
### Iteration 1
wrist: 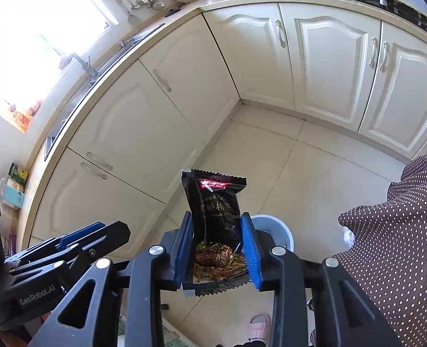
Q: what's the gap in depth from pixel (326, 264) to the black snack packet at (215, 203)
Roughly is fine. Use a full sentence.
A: Seen from the camera, the black snack packet at (215, 203) lies further off than pixel (326, 264) by about 6 cm.

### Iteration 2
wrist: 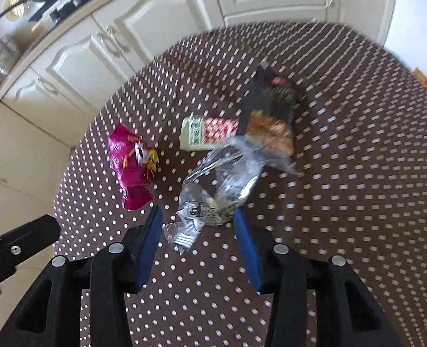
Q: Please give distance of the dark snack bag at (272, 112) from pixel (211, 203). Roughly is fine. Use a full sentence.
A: The distance of the dark snack bag at (272, 112) from pixel (211, 203) is about 10 cm.
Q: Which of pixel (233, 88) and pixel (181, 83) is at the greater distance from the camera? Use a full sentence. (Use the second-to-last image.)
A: Checking pixel (233, 88) against pixel (181, 83), the farther from the camera turns out to be pixel (233, 88).
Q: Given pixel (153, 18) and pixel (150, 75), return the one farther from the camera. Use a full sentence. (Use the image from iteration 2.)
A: Between pixel (153, 18) and pixel (150, 75), the one lying at greater depth is pixel (153, 18).
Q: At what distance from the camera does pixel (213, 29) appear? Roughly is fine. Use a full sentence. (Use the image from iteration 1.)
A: Seen from the camera, pixel (213, 29) lies at a depth of 73 cm.
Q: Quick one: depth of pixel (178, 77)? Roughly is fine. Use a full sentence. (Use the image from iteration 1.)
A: Along the camera's viewing axis, pixel (178, 77) is 75 cm out.
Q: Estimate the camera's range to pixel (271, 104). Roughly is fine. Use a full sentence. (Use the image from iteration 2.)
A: In camera coordinates, pixel (271, 104) has a depth of 17 cm.
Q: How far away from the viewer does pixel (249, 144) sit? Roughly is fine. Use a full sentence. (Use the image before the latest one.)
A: Pixel (249, 144) appears at a camera distance of 110 cm.
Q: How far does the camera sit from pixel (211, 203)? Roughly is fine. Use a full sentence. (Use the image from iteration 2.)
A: Pixel (211, 203) has a depth from the camera of 12 cm.
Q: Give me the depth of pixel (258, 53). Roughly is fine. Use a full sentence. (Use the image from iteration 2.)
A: Along the camera's viewing axis, pixel (258, 53) is 20 cm out.
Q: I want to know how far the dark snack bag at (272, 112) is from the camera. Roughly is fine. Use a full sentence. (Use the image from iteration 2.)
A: The image puts the dark snack bag at (272, 112) at a depth of 16 cm.
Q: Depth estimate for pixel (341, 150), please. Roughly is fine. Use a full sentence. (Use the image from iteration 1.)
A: By my estimate, pixel (341, 150) is 84 cm from the camera.
